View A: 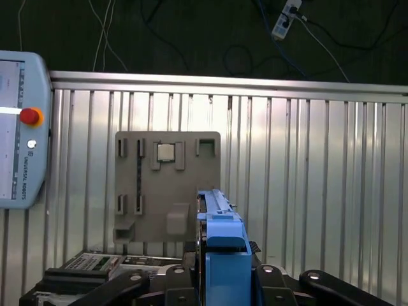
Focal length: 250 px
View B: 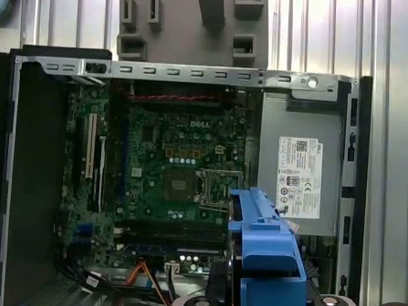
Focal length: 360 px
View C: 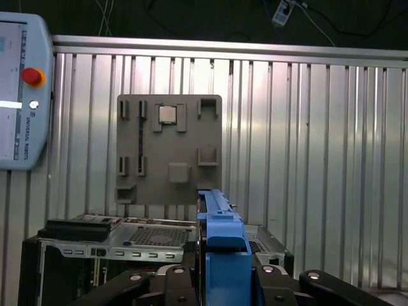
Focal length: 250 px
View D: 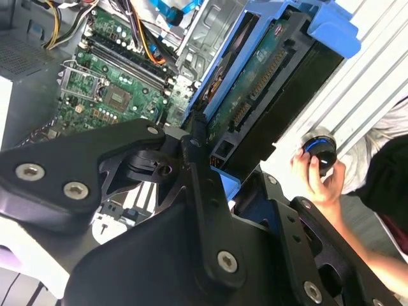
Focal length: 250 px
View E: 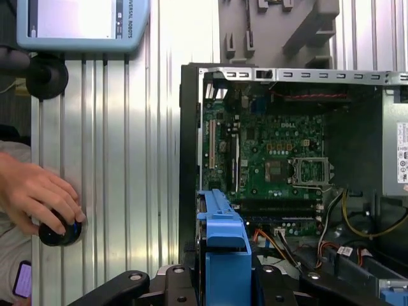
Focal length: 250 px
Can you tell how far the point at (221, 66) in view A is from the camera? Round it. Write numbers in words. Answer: four feet
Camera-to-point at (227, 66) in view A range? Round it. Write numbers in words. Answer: four feet
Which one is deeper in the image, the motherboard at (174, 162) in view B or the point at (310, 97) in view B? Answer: the motherboard at (174, 162) in view B
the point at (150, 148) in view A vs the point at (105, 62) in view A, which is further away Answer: the point at (105, 62) in view A
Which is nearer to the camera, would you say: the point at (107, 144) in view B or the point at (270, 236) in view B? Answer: the point at (270, 236) in view B
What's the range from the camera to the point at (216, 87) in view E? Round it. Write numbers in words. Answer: one foot
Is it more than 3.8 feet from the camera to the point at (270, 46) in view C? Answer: no
